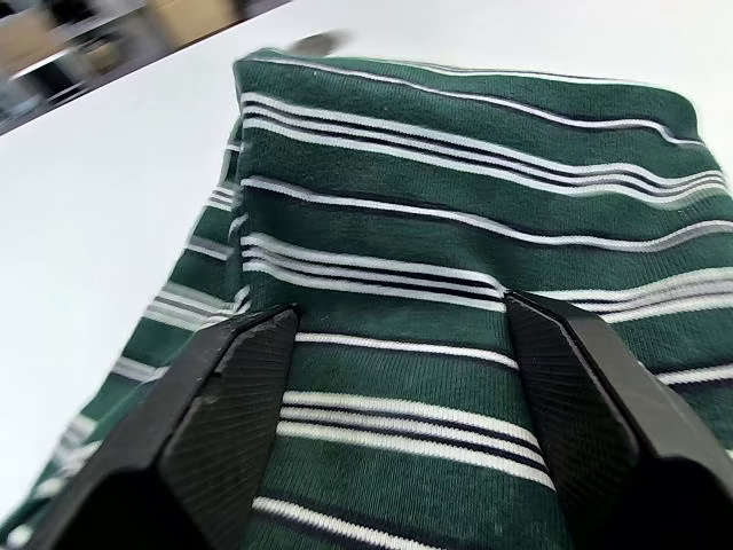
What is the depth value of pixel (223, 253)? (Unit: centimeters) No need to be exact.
12

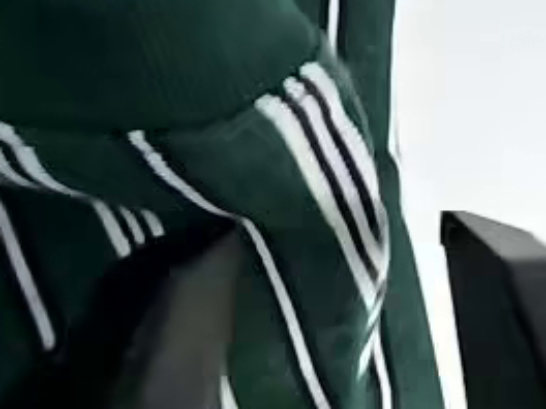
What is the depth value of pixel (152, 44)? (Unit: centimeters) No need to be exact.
10

